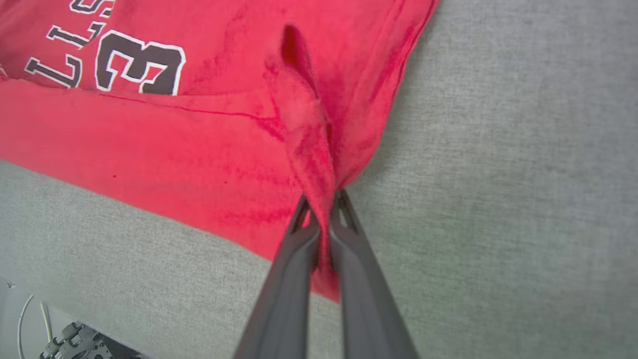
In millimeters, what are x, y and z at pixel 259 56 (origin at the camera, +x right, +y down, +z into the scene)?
(-34, -71, 153)

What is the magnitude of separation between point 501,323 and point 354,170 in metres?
0.10

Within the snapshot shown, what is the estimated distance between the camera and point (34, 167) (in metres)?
0.20

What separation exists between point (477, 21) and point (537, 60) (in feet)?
0.11

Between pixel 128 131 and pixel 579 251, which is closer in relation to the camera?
pixel 579 251

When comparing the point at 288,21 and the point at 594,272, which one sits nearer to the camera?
the point at 594,272

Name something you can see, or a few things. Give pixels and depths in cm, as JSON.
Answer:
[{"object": "garment", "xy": [152, 148], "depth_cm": 16.1}]

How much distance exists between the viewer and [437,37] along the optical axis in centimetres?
13.2

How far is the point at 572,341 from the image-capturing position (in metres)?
0.11

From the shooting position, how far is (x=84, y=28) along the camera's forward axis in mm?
201

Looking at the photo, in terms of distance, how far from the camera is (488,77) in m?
0.12

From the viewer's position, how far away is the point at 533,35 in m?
0.12

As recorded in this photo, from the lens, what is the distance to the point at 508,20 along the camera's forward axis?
0.409ft

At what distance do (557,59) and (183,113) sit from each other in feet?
0.63

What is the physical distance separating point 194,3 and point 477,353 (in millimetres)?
256

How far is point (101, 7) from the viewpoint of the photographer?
19.9 cm

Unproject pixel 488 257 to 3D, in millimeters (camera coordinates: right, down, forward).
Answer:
(77, 36, 120)
